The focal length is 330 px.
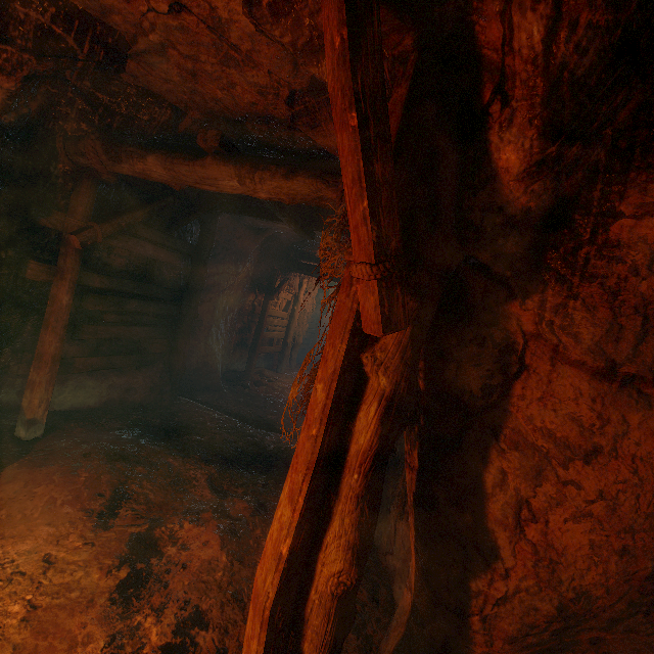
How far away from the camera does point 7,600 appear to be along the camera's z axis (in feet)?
8.17

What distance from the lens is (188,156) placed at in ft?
11.6

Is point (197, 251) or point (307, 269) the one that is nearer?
point (197, 251)

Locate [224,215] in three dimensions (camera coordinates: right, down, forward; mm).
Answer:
(-2525, -2751, 8039)

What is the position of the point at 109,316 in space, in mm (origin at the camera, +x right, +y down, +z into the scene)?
(-3572, -176, 5379)

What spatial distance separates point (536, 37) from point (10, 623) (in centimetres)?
459

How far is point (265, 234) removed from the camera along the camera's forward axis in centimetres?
880

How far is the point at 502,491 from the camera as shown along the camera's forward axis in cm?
191

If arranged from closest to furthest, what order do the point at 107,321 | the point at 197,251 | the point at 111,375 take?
the point at 107,321
the point at 111,375
the point at 197,251

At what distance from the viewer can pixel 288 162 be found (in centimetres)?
391

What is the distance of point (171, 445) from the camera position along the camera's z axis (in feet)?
16.9

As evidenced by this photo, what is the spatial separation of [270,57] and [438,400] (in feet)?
9.58

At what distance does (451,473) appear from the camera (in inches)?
82.0

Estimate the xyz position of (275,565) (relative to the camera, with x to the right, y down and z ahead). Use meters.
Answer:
(-0.26, 1.20, 1.65)

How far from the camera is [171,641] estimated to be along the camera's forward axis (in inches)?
97.0

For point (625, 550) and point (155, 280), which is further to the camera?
point (155, 280)

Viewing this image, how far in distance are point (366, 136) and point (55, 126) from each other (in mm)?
4471

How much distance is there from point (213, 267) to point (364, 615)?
724 centimetres

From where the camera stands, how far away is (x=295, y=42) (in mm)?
2100

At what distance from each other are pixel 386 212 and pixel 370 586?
3865 mm

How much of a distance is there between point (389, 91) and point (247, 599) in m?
4.08

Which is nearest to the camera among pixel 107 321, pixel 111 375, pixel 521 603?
pixel 521 603

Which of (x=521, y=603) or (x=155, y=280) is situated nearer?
(x=521, y=603)
